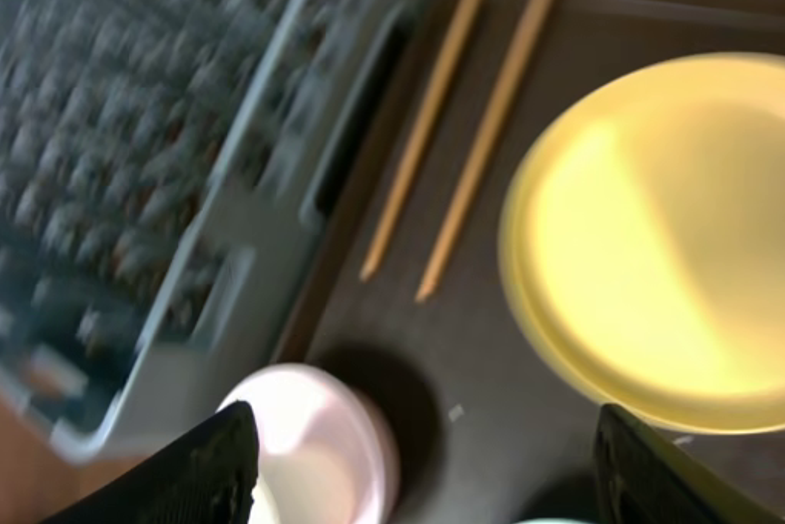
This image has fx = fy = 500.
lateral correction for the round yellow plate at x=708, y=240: right
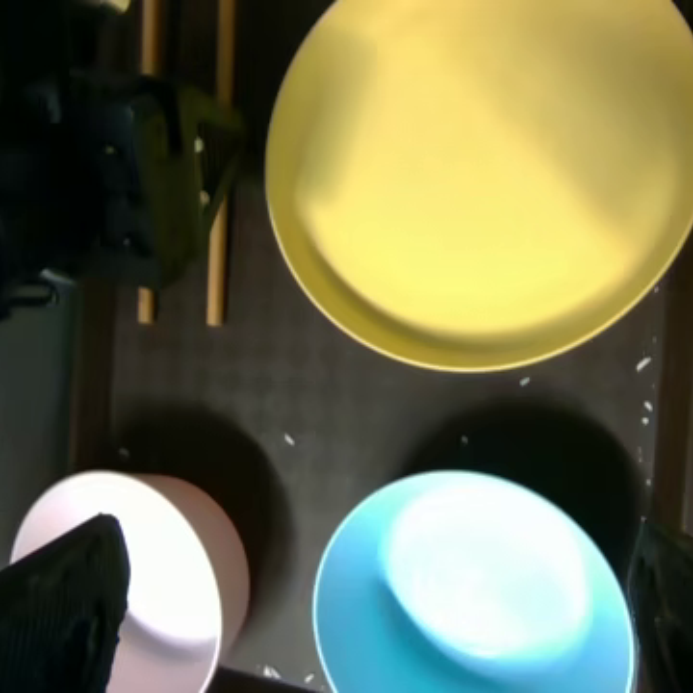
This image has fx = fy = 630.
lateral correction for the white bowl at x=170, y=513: left
